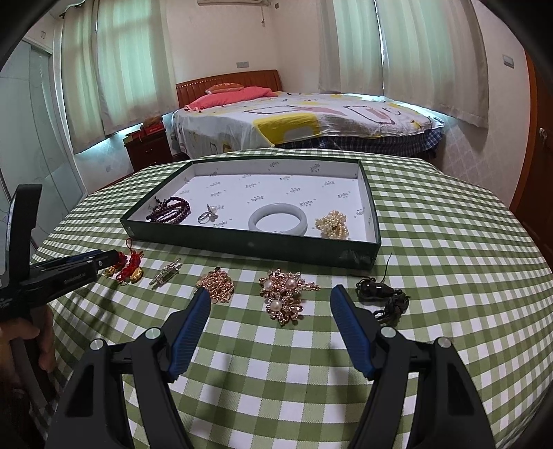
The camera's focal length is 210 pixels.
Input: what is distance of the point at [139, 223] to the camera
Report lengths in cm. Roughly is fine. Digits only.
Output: 24
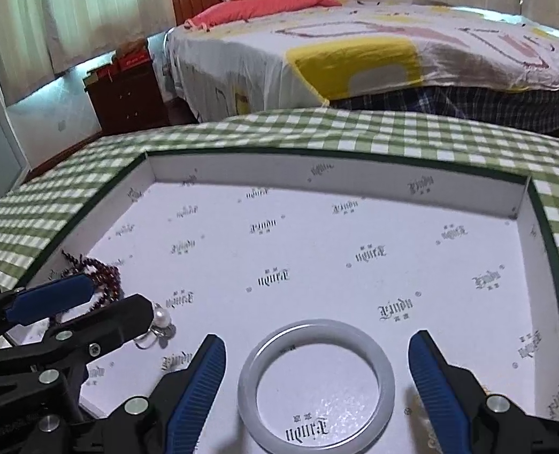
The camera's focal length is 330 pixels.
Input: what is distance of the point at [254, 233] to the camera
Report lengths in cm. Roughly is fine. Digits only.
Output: 23
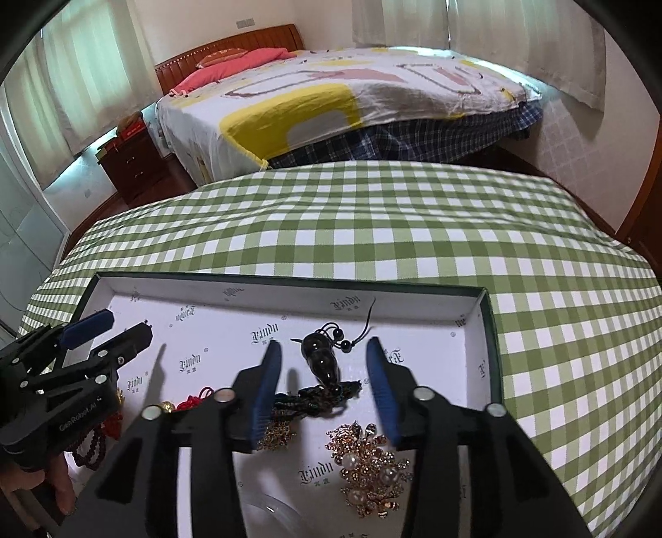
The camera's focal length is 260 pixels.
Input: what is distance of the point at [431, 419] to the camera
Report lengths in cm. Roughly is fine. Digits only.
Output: 6
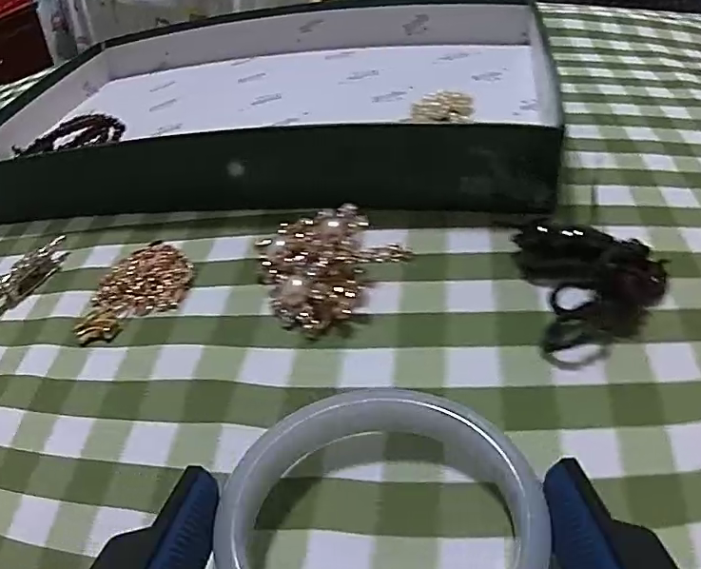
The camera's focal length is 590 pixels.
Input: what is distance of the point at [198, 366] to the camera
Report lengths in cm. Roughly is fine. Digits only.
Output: 17
